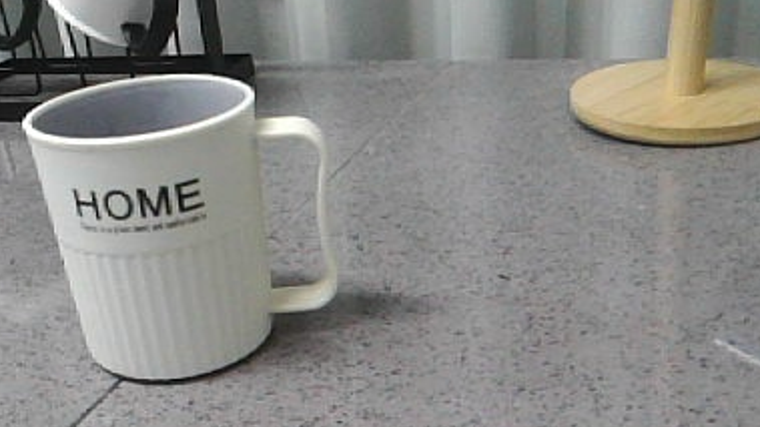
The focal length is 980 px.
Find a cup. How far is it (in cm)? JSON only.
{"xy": [149, 157], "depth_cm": 32.4}
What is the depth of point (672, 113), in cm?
55.5
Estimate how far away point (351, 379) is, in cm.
36.4
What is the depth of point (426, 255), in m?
0.45
